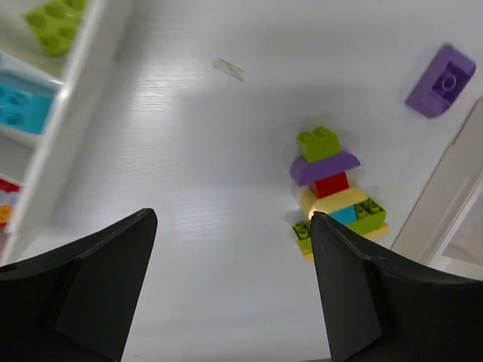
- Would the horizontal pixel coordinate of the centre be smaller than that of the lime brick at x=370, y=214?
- yes
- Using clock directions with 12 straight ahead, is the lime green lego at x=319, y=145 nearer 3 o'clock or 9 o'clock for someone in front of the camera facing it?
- 9 o'clock
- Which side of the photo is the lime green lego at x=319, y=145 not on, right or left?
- left
